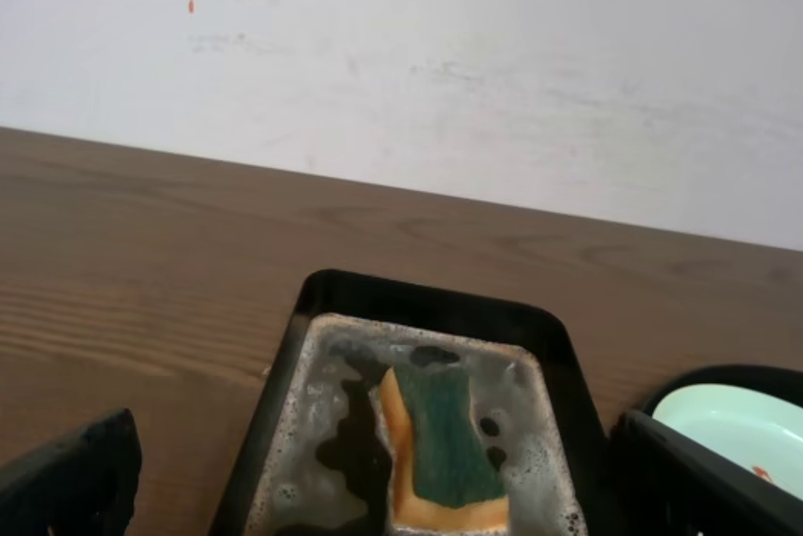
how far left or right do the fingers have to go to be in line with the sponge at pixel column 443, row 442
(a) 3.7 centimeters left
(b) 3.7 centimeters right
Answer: b
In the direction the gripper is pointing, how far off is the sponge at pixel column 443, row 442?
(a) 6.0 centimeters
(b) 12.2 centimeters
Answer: b
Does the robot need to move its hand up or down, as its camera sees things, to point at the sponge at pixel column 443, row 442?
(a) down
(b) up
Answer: a
